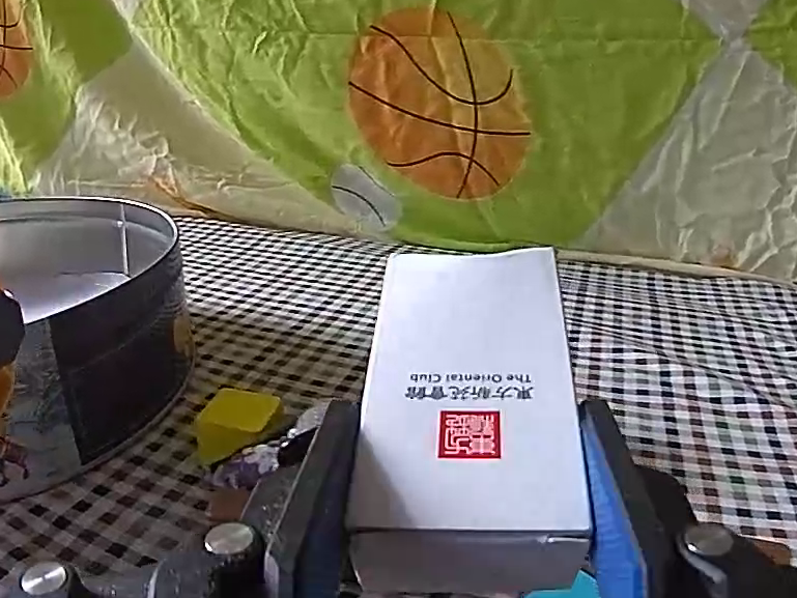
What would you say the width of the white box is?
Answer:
About 3.9 centimeters.
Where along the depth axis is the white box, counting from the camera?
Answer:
About 10.0 centimeters.
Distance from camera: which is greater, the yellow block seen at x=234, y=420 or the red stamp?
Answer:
The yellow block.
